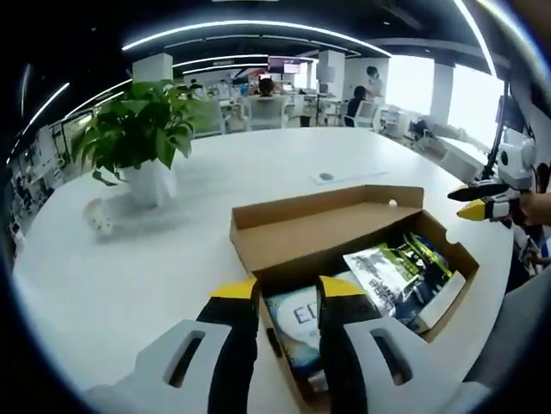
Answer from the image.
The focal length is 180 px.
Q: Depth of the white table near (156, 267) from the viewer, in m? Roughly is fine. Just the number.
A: 0.25
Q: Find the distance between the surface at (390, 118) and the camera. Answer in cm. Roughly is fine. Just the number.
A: 385
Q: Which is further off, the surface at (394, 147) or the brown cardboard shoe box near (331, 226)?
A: surface at (394, 147)
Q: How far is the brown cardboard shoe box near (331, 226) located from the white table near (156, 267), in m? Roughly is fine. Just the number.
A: 0.31
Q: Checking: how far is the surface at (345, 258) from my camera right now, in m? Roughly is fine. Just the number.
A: 0.20
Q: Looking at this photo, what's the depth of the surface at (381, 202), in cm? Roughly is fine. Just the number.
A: 35
